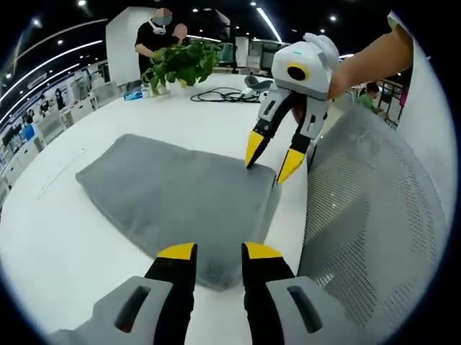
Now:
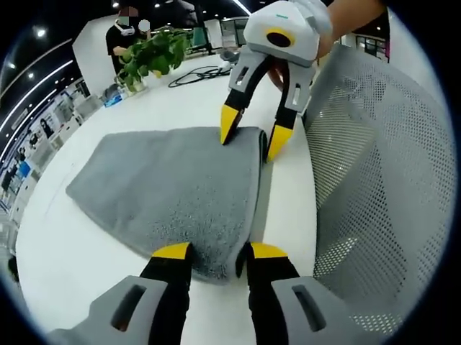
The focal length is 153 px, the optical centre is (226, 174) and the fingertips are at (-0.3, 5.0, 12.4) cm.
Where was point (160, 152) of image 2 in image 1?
[181, 170]
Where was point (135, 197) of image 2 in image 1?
[153, 205]
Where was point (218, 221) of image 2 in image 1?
[228, 242]
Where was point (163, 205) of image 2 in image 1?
[180, 221]
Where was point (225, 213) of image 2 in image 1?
[234, 237]
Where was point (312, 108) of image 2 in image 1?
[319, 154]
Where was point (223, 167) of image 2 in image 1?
[237, 198]
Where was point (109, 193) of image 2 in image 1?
[125, 195]
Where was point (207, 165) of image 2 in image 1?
[224, 194]
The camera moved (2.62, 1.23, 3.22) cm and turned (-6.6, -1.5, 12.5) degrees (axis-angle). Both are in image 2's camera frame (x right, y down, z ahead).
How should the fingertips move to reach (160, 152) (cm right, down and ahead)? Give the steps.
Same point in image 1: (181, 170)
Lens distortion: too large to triangulate
Estimated depth ≈ 20.4 cm
Right of the camera ≈ -9.6 cm
Down from the camera ≈ -3.1 cm
Offset = (right, down, depth) − fingertips = (-9.6, -3.1, 20.4) − (-0.3, 5.0, 12.4) = (-9.3, -8.1, 8.0) cm
Between the fingers? no
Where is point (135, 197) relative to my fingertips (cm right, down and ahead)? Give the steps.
Same point in image 1: (153, 205)
Lens distortion: too large to triangulate
Estimated depth ≈ 15.9 cm
Right of the camera ≈ -11.0 cm
Down from the camera ≈ 2.7 cm
Offset = (right, down, depth) − fingertips = (-11.0, 2.7, 15.9) − (-0.3, 5.0, 12.4) = (-10.7, -2.3, 3.5) cm
Between the fingers? no
